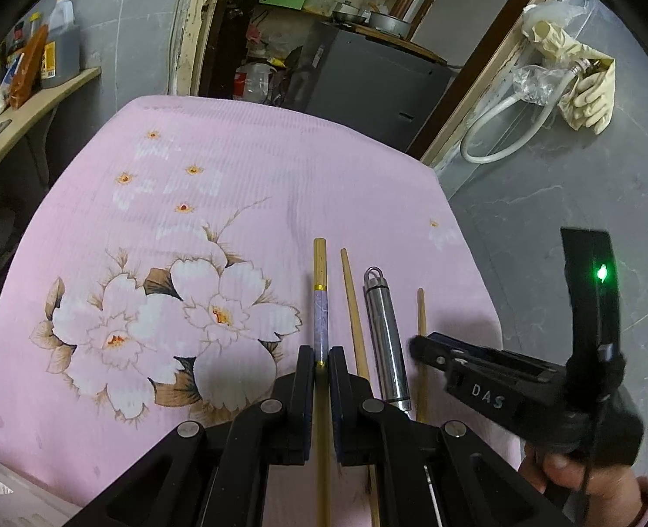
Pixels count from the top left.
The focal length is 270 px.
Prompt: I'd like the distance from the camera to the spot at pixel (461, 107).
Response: 57.9cm.

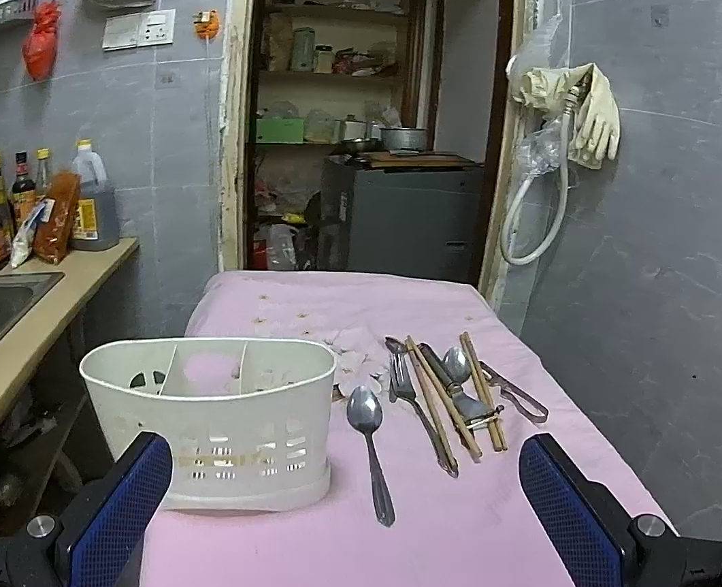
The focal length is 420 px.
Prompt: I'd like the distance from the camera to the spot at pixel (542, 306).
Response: 109.5cm.

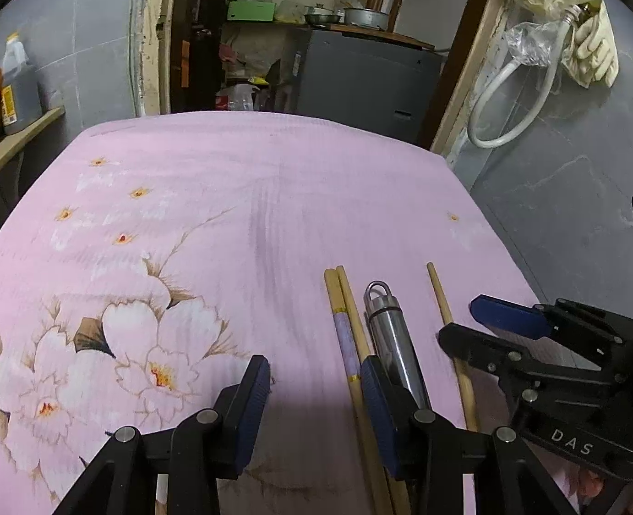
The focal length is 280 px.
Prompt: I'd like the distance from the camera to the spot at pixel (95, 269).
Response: 13.2cm.

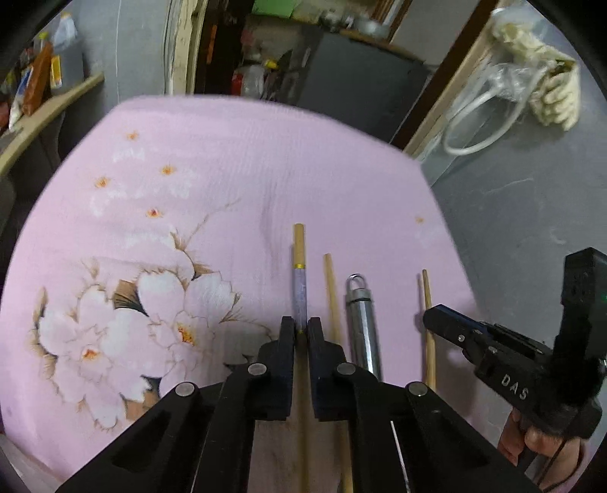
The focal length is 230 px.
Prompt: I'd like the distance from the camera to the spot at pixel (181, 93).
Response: 41.0cm.

